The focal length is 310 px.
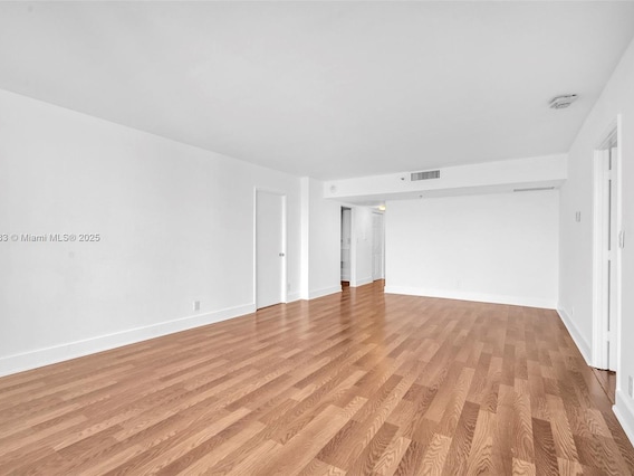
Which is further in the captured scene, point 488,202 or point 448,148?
point 488,202

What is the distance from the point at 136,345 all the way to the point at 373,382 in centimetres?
282

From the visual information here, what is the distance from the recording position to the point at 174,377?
9.46 feet

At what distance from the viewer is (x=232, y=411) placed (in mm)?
2282

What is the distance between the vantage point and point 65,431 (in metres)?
2.05

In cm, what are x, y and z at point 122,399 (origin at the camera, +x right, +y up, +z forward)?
(-155, -129, 248)

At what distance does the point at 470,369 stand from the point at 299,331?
2.16m

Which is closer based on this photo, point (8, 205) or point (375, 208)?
point (8, 205)

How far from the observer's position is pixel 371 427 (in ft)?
6.87

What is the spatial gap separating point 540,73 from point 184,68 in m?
2.87

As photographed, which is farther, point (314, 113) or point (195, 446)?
point (314, 113)

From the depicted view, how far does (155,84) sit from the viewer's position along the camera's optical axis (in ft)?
8.97

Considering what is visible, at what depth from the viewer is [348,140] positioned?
429cm

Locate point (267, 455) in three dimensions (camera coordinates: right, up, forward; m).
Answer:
(-0.29, -1.26, 1.81)

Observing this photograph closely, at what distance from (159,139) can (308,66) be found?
262cm

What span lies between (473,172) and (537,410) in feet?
13.6

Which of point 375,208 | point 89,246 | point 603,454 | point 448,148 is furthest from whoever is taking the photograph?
point 375,208

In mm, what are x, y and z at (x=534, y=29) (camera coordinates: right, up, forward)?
(1391, 1333, 2024)

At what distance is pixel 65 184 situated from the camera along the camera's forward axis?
10.8ft

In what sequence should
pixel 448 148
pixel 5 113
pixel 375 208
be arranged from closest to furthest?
1. pixel 5 113
2. pixel 448 148
3. pixel 375 208

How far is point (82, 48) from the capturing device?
2219 mm

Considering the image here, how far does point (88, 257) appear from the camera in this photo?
3.46m

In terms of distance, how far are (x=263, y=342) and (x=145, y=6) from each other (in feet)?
11.0
